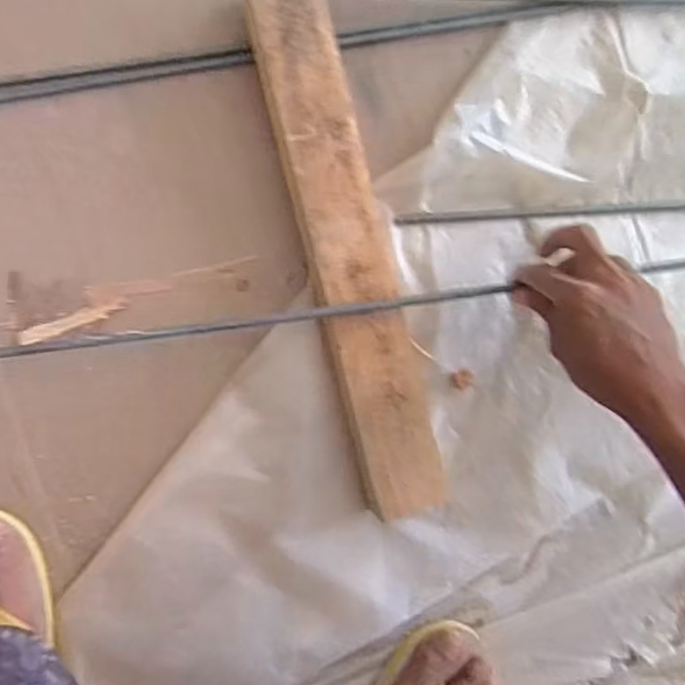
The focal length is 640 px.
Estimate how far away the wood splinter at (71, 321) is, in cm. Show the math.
Edges: (17, 343), (127, 301)
Physical size ≈ 8.7 cm
Size in the image = sqrt((127 - 17)^2 + (343 - 301)^2) = 118 px
Distance from the camera = focal length * physical size / size in the image = 640 * 8.7 / 118 = 47.2 cm
